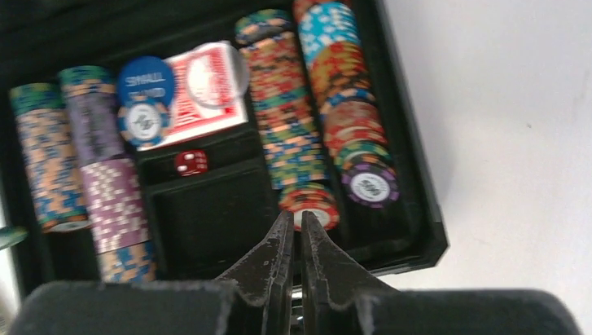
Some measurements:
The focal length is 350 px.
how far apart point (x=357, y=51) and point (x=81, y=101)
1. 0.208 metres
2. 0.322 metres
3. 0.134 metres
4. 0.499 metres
1.
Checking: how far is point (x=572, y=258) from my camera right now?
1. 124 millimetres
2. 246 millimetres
2.
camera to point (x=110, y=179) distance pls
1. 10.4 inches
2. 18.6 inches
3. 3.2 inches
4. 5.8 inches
1.
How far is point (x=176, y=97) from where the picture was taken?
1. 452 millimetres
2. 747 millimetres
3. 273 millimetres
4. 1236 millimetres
3.
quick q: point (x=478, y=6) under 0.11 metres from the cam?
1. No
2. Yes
1.
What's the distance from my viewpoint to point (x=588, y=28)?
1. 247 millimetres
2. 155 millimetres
1.
